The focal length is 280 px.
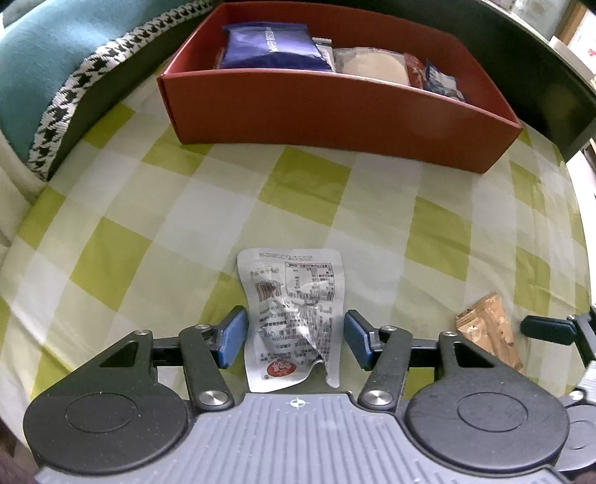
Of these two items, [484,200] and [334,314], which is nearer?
[334,314]

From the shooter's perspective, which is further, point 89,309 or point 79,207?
point 79,207

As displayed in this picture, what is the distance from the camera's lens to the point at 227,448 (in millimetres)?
44

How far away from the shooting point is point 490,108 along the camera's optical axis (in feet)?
0.620

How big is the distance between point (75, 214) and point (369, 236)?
0.765 feet

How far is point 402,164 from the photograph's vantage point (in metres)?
0.213

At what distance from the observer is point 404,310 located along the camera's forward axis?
169 millimetres

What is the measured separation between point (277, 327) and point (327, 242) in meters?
0.067

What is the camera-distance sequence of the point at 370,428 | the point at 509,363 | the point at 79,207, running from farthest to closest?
the point at 79,207
the point at 509,363
the point at 370,428

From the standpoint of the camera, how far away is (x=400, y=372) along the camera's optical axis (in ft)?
0.234

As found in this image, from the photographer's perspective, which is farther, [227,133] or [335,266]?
[227,133]

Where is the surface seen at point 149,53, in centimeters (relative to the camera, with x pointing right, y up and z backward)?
(-16.4, 21.7, -21.7)

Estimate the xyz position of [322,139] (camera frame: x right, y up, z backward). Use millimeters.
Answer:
(19, 86, -203)

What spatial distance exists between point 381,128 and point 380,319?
0.137 m

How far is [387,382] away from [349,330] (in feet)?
0.208

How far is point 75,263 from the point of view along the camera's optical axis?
160mm

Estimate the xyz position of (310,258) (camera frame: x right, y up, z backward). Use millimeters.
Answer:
(8, -5, -170)

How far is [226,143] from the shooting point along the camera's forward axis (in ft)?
0.681

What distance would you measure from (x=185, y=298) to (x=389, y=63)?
0.236 metres

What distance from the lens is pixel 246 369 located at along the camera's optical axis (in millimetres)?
136

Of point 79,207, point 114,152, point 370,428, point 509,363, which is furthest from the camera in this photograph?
point 114,152

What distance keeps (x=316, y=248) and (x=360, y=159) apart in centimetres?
8.7

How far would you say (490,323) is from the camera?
160mm
